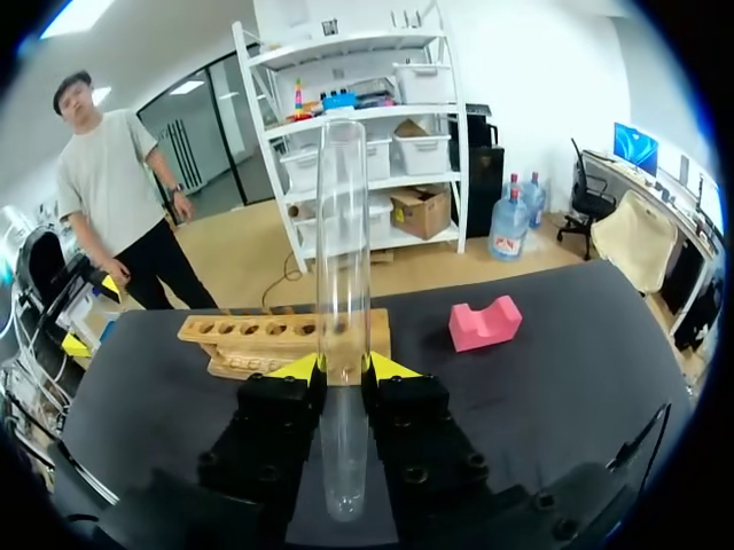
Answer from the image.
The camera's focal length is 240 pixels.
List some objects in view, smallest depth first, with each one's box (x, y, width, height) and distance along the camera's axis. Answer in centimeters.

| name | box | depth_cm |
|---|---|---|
| pink foam block | [448, 296, 74, 56] | 23.8 |
| wooden test tube rack | [178, 309, 213, 70] | 29.1 |
| white plastic bin | [393, 63, 63, 41] | 95.4 |
| white metal shelf | [264, 104, 192, 37] | 115.1 |
| white plastic bin | [366, 136, 26, 45] | 120.2 |
| white plastic bin | [395, 135, 56, 40] | 120.6 |
| white plastic bin | [280, 146, 38, 45] | 125.7 |
| blue water jug | [489, 174, 41, 86] | 125.9 |
| white metal shelf | [284, 164, 177, 40] | 130.2 |
| cardboard box | [390, 186, 61, 53] | 139.9 |
| white plastic bin | [295, 192, 98, 57] | 146.6 |
| blue water jug | [521, 172, 25, 56] | 147.6 |
| white metal shelf | [302, 221, 158, 38] | 157.8 |

